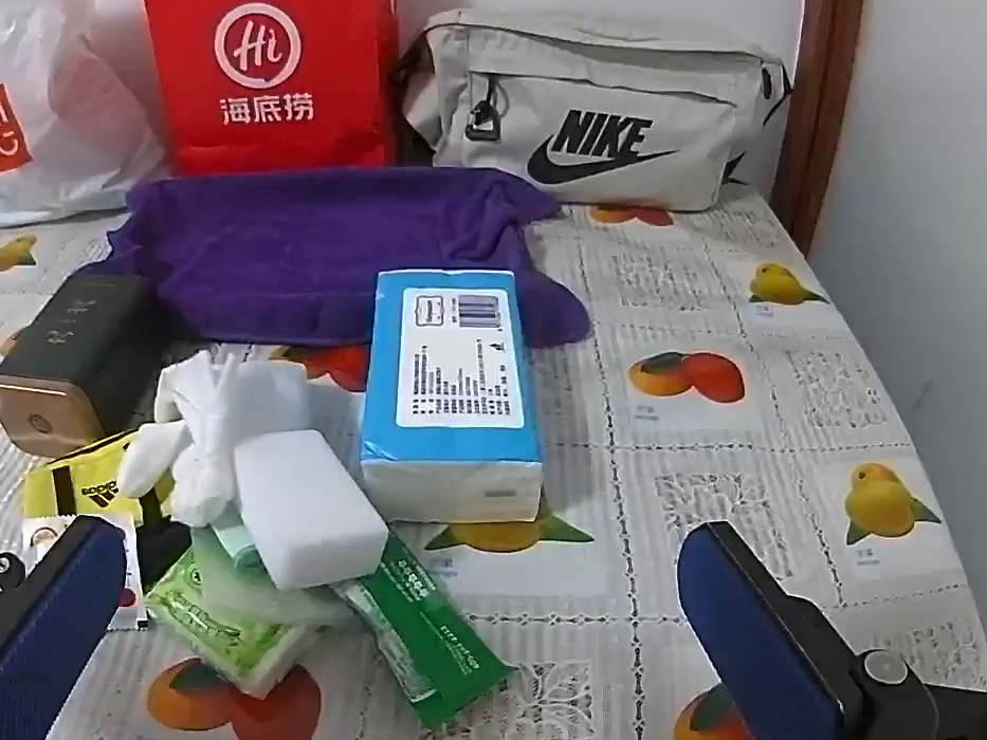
(1) If you convert top-origin pixel y to y-up coordinates using y' = height - y, which has the smaller y', the long green packet at pixel (x=439, y=660) or the blue tissue pack?
Solution: The long green packet.
(2) If arms enter from the left and right edges of the photo and the nearer arm always does the grasp, should the right arm take the white sponge block at pixel (x=315, y=525)?
Solution: No.
(3) If someone blew on the white sponge block at pixel (x=315, y=525) from the side facing away from the middle of the photo, which way would it drift in the image, right or left?
Solution: Right.
(4) Would lifting the purple towel at pixel (x=269, y=254) straight up in the picture leave it on the left side of the image?
Solution: Yes.
(5) Turned upside down by a half turn, would the image show the purple towel at pixel (x=269, y=254) in its right half?
Solution: Yes.
